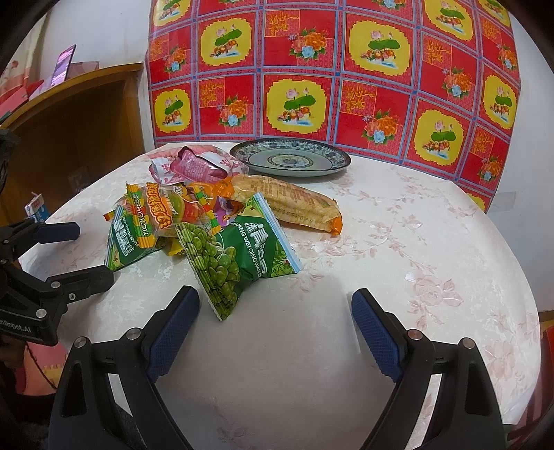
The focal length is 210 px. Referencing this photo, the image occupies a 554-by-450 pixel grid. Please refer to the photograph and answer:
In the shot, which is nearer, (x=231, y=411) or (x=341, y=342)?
(x=231, y=411)

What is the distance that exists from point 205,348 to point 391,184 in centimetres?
28.7

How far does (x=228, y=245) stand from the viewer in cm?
10.9

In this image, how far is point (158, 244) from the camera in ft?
0.44

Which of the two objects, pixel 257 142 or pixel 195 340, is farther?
pixel 257 142

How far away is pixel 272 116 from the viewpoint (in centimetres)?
37.1

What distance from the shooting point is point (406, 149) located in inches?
13.19

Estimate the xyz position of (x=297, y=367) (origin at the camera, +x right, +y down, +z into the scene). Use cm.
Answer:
(0.9, 6.5, 8.6)

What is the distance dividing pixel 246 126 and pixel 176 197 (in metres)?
0.33

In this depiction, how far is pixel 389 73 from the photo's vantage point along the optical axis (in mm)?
260

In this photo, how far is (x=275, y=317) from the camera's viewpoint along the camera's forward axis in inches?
4.29

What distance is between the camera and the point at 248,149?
320mm

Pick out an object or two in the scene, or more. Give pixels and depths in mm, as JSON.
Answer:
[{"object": "plate", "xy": [291, 159], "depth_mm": 305}, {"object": "pea bag", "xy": [235, 256], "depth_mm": 110}]

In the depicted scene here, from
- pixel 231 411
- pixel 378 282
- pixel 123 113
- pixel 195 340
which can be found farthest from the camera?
pixel 123 113

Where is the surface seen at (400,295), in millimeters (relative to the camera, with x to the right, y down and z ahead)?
(81, 42, 119)

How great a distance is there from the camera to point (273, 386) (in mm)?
78

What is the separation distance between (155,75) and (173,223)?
0.49 m

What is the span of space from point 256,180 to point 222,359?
124mm
